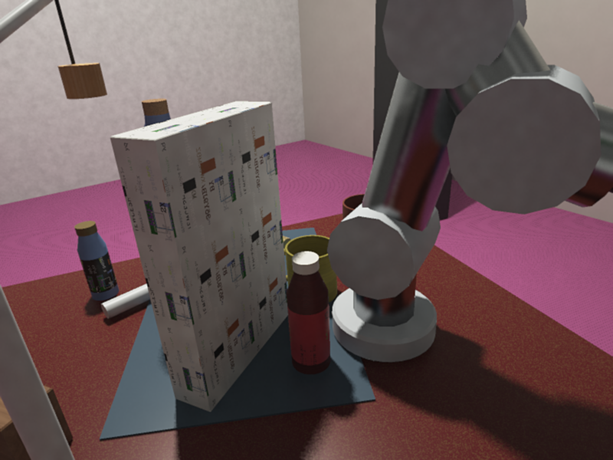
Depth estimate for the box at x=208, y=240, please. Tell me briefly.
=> 0.418 meters or so.
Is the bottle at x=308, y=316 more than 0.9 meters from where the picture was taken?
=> No.
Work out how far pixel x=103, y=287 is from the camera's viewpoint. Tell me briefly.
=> Estimated at 0.678 meters.
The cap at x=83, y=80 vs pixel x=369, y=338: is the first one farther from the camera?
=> No.
